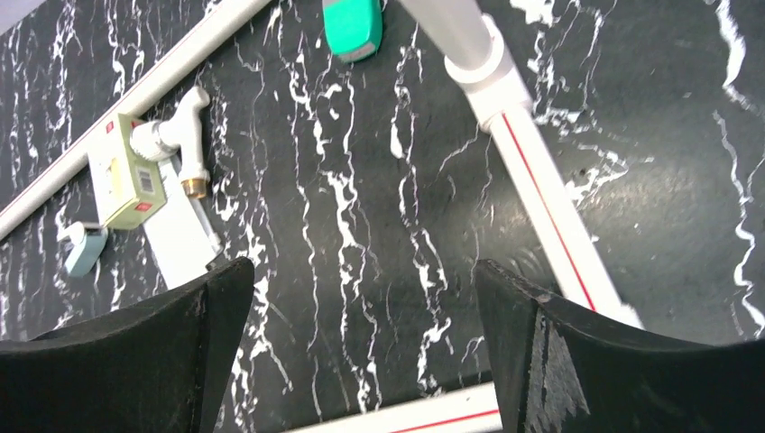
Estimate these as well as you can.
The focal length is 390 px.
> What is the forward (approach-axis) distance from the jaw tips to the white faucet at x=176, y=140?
22.4cm.
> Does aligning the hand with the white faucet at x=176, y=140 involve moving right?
No.
